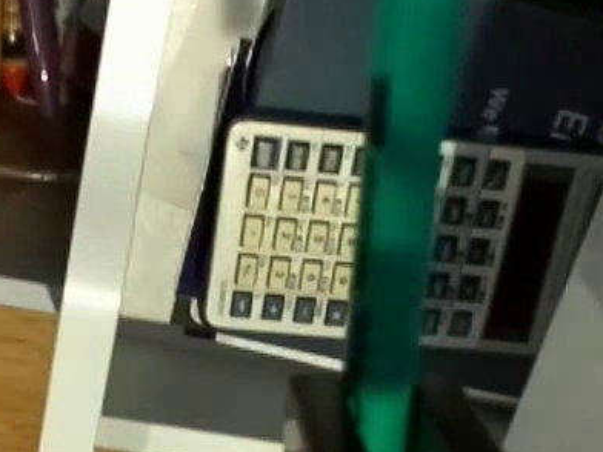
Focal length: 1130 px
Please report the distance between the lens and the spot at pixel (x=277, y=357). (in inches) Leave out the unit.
16.1

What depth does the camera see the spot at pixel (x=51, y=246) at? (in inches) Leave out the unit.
18.3

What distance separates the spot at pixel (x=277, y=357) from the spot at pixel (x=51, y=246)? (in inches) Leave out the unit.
4.6

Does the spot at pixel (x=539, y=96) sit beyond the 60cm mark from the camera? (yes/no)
No

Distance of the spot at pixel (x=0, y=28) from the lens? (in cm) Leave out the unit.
44.2

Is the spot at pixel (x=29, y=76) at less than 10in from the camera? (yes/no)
No

